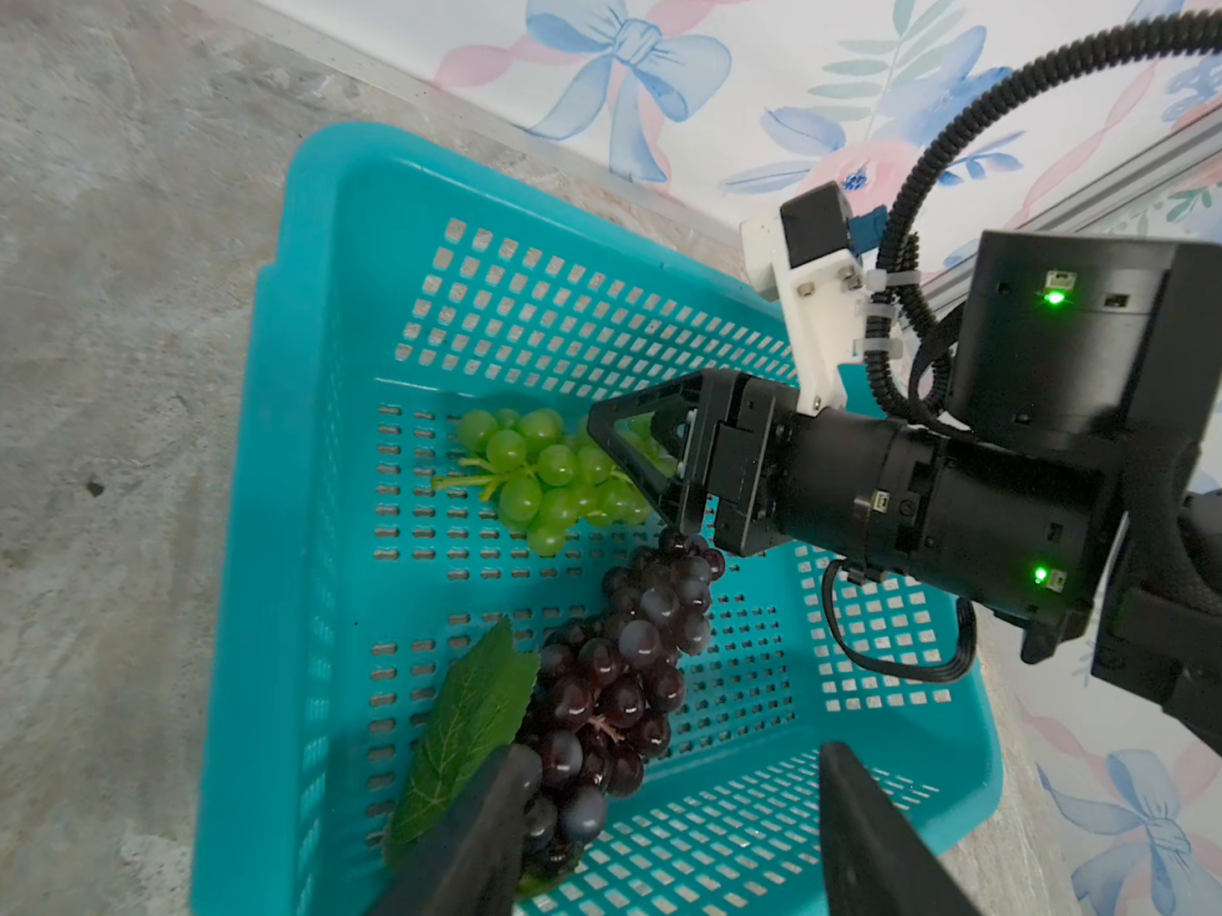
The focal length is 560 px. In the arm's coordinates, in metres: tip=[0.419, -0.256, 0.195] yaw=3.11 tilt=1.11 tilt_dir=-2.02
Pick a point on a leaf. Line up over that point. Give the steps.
Leaf: at (482, 702)
Where the gripper would land: (386, 769)
Error right in the picture: about 0.017 m
Error up in the picture: about 0.021 m
Picture right, in the arm's axes = (cos(yaw), sin(yaw)) = (cos(3.11), sin(3.11)) = (-1.000, 0.032)
Picture up, in the arm's axes = (-sin(yaw), cos(yaw)) = (-0.032, -1.000)
Move = error right * picture right + error up * picture up = 0.017 * (-1.000, 0.032) + 0.021 * (-0.032, -1.000) = (-0.018, -0.020) m
Goal = tip + move = (0.419, -0.256) + (-0.018, -0.020) = (0.401, -0.276) m
Length of the move = sqrt((-0.018)^2 + (-0.020)^2) = 0.027 m
Lined up before the move (within 0.02 m)? 0.027 >= 0.02, so no
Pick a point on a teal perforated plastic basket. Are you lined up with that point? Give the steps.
Teal perforated plastic basket: at (448, 296)
Where the gripper would land: (386, 769)
Error right in the picture: about -0.028 m, after correcting for the viewing angle (in raw pixels, the point is right of the landing spot)
Error up in the picture: about 0.164 m
Picture right, in the arm's axes = (cos(yaw), sin(yaw)) = (cos(3.11), sin(3.11)) = (-1.000, 0.032)
Picture up, in the arm's axes = (-sin(yaw), cos(yaw)) = (-0.032, -1.000)
Move = error right * picture right + error up * picture up = -0.028 * (-1.000, 0.032) + 0.164 * (-0.032, -1.000) = (0.023, -0.165) m
Goal = tip + move = (0.419, -0.256) + (0.023, -0.165) = (0.442, -0.421) m
Length of the move = sqrt(0.023^2 + (-0.165)^2) = 0.167 m
Lined up (within 0.02 m)? 0.167 >= 0.02, so no
